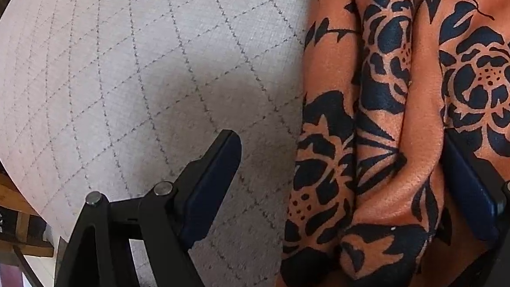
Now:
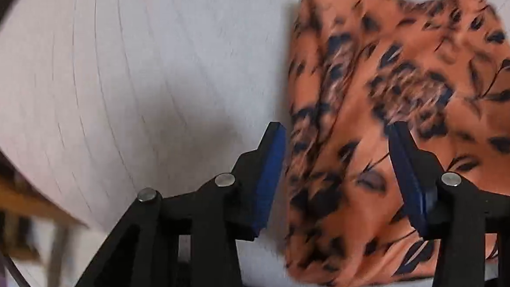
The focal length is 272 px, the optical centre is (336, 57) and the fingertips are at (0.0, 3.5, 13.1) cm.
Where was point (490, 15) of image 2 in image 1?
out of view
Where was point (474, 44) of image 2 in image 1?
out of view
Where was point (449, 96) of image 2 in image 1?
out of view
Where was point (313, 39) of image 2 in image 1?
out of view
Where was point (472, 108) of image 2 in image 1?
out of view
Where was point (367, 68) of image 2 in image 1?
[431, 33]
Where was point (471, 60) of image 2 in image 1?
out of view
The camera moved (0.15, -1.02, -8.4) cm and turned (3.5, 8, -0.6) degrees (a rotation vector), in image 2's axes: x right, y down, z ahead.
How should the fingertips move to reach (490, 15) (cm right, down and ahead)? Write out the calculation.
Match in image 1: out of view, so can't triangulate
Depth by eye ≈ 28.6 cm
Right of the camera ≈ 18.6 cm
Down from the camera ≈ -5.1 cm
From the fingertips = (right, down, depth) - fingertips = (18.6, -5.1, 28.6) - (0.0, 3.5, 13.1) = (18.6, -8.6, 15.5) cm
Would the fingertips close on that exact spot? no
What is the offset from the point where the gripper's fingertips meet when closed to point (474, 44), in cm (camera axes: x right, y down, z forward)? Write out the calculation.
Match in image 1: out of view, so can't triangulate
Depth by eye ≈ 26.4 cm
Right of the camera ≈ 14.8 cm
Down from the camera ≈ -1.4 cm
From the fingertips = (right, down, depth) - fingertips = (14.8, -1.4, 26.4) - (0.0, 3.5, 13.1) = (14.8, -4.9, 13.3) cm
Would the fingertips close on that exact spot? no
